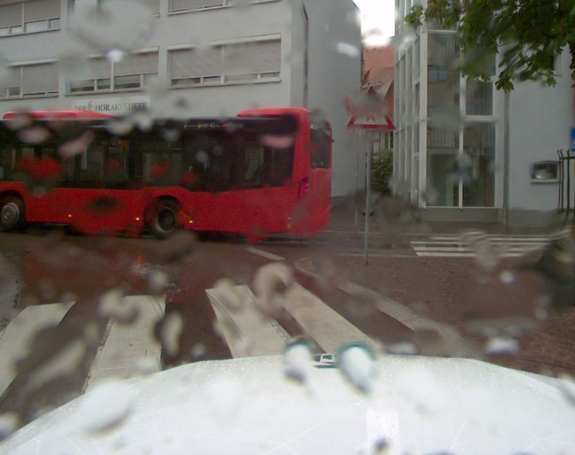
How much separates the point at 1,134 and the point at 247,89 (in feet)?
24.0

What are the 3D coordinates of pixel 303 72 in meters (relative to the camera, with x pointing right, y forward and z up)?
(0.59, 16.39, 5.39)

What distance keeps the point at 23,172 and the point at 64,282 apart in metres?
3.02

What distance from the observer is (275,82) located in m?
15.9

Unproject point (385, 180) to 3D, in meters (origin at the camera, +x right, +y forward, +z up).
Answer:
(5.42, 25.85, 2.56)

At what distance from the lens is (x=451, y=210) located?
15879 mm

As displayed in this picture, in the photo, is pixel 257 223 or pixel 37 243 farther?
pixel 37 243

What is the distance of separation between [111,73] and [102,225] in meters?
9.58

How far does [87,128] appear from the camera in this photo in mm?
11560

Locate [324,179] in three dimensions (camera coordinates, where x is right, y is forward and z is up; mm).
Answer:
(839, 10527, 1055)

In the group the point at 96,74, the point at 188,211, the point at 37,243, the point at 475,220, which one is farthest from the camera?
the point at 96,74

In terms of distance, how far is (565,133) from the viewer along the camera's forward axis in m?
14.8

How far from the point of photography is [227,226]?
35.8 feet

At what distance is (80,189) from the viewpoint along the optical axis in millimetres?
12009

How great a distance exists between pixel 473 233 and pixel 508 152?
386cm

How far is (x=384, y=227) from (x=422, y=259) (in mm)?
5732

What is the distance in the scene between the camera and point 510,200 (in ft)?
48.8

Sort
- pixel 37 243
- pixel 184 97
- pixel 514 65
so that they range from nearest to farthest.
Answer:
1. pixel 514 65
2. pixel 37 243
3. pixel 184 97

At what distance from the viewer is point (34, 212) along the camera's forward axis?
12504 millimetres

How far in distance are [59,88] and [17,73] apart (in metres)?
2.92

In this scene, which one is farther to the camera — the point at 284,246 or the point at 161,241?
the point at 161,241

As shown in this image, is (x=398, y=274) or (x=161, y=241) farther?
(x=161, y=241)

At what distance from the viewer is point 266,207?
34.7ft
